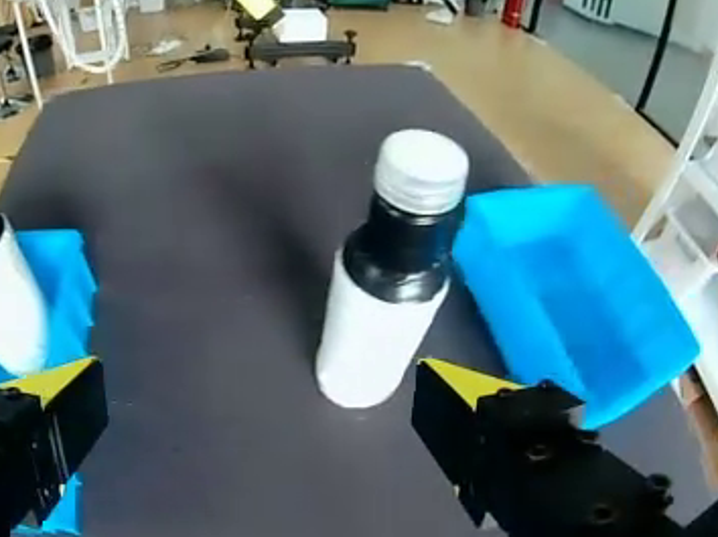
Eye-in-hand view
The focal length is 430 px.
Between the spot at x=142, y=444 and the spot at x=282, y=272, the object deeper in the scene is the spot at x=282, y=272.
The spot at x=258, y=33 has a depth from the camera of 2331 mm.
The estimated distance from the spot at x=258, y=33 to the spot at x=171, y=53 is 610 mm.
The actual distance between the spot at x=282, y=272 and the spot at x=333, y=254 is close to 52 mm.
